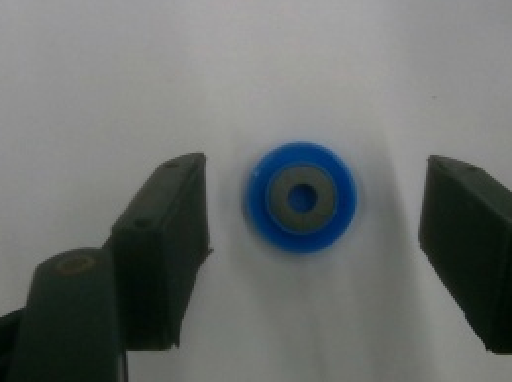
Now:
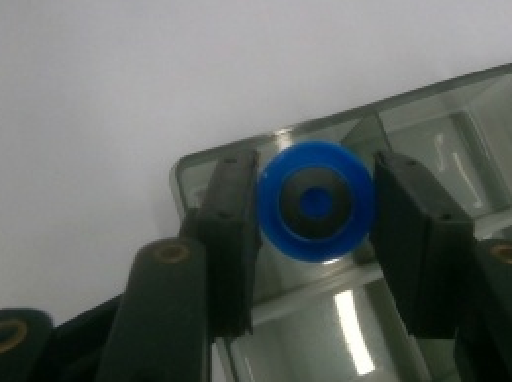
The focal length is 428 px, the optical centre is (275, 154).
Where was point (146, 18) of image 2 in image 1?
out of view
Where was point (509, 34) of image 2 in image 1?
out of view
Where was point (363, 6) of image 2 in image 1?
out of view
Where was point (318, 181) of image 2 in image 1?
moved
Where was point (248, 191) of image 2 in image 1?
on the gripper
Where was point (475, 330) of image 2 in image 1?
on the gripper
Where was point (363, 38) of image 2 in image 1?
out of view
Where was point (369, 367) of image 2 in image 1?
out of view
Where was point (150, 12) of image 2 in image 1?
out of view
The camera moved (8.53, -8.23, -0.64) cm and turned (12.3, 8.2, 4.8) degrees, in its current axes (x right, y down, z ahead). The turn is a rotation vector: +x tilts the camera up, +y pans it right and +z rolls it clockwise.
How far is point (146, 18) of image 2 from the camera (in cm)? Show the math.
Same point in image 1: out of view, so can't triangulate
Estimated depth ≈ 17.8 cm
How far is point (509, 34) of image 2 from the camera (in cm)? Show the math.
Same point in image 1: out of view, so can't triangulate
Estimated depth ≈ 20.5 cm
